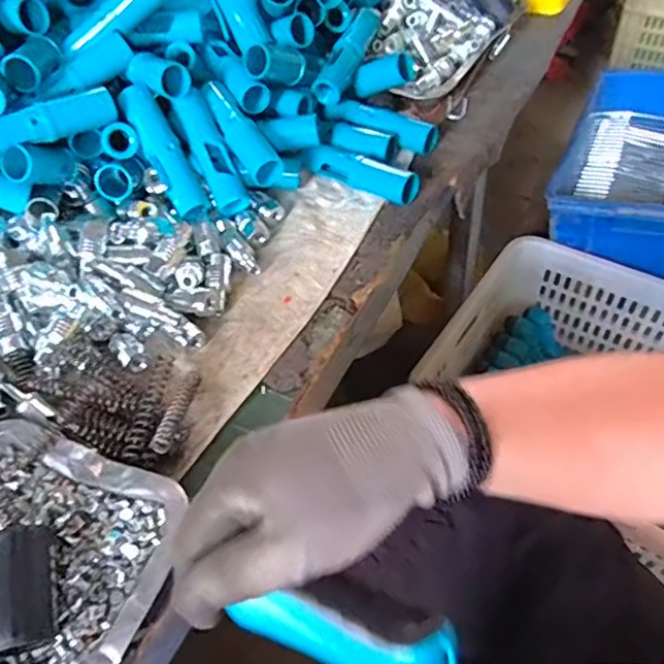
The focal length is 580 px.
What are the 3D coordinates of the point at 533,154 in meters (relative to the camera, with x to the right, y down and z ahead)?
(0.574, -0.506, 1.648)

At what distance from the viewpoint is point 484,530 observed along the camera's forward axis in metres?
0.432

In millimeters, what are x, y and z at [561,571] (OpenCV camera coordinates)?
(168, 175, 423)

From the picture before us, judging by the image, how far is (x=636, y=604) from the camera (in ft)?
1.364

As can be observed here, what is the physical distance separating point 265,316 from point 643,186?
854mm

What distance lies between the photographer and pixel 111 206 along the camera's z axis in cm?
52.0

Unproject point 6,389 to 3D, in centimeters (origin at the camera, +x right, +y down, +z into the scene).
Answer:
(-24.0, 4.2, 42.7)

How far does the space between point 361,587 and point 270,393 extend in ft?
0.601

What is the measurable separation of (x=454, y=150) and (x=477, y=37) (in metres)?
0.160

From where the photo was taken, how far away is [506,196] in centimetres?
154.2

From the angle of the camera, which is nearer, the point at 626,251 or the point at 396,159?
the point at 396,159

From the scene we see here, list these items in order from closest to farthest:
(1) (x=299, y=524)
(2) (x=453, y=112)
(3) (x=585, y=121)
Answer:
(1) (x=299, y=524) < (2) (x=453, y=112) < (3) (x=585, y=121)

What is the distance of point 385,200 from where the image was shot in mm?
544

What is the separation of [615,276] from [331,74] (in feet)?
1.838

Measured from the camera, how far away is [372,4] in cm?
68.3

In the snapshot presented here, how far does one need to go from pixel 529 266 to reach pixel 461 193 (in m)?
0.423

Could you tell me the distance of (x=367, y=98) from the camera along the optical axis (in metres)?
0.616

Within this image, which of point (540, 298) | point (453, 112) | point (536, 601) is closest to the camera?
point (536, 601)

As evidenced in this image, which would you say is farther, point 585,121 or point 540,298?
point 585,121

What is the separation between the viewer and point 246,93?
55.0 centimetres

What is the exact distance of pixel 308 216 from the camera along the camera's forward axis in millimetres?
540

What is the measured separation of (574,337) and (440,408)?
84.8cm

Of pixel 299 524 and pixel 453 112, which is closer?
pixel 299 524
